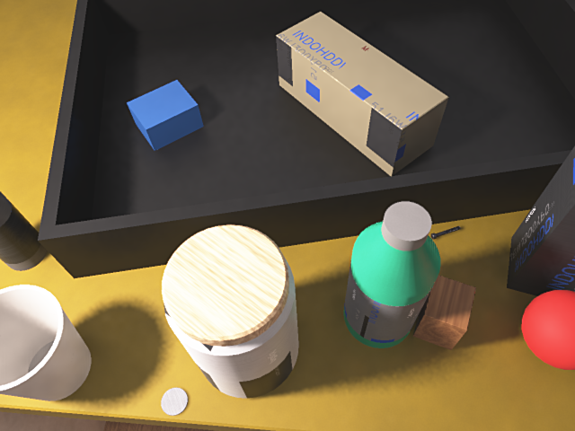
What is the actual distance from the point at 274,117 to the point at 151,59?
0.205 meters

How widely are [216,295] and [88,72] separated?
39.8 centimetres

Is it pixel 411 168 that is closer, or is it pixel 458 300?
pixel 458 300

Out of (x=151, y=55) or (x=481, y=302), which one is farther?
(x=151, y=55)

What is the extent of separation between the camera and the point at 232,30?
675mm

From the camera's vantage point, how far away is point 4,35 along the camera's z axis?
0.696 meters

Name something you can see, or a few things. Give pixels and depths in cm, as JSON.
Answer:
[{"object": "block", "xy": [446, 312], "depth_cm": 38.2}, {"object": "jar", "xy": [234, 309], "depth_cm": 29.3}, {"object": "coin", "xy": [174, 401], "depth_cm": 40.1}, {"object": "bottle", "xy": [391, 276], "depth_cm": 32.1}]

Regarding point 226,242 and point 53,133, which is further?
point 53,133

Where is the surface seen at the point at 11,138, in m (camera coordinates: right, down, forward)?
(-0.338, -0.094, 0.580)

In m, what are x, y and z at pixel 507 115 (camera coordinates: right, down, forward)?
(0.261, -0.119, 0.564)

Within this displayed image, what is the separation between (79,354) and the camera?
1.285ft

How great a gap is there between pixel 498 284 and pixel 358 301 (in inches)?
6.56

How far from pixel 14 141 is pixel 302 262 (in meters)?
0.388

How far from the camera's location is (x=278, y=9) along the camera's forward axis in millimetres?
688

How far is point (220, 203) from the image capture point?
0.422 meters

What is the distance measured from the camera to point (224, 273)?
307 millimetres

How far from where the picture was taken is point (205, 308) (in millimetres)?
294

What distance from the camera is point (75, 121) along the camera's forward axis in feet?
1.639
